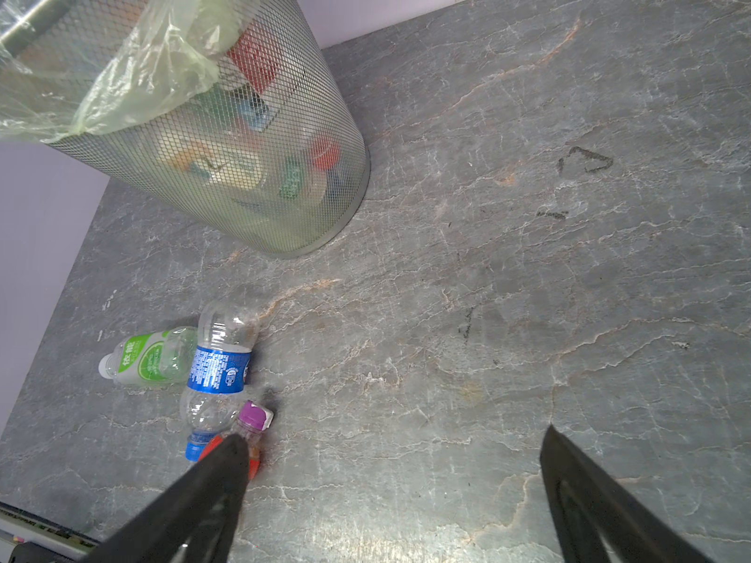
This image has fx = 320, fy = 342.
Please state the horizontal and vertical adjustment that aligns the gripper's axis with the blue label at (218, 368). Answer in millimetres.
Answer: The gripper should go 184 millimeters left and 150 millimeters down.
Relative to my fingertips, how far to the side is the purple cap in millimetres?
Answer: Close to 140 millimeters left.
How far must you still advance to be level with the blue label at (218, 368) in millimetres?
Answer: About 197 millimeters, forward only.
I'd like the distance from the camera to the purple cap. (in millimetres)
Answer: 328 millimeters, roughly.
